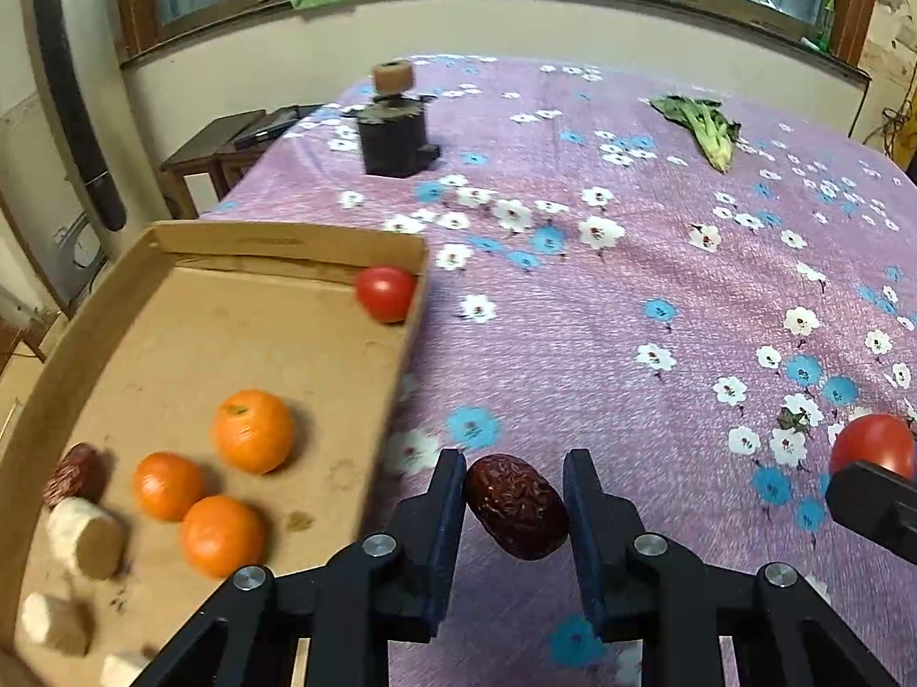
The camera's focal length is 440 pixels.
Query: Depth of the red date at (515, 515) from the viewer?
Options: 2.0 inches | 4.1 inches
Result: 4.1 inches
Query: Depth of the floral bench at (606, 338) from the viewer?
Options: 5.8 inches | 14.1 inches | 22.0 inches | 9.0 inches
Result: 9.0 inches
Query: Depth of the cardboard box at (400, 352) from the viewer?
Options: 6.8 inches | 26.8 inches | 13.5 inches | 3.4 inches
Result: 6.8 inches
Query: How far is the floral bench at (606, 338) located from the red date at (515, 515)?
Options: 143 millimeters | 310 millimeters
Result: 143 millimeters
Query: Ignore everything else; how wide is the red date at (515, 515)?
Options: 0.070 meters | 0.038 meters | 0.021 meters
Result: 0.021 meters
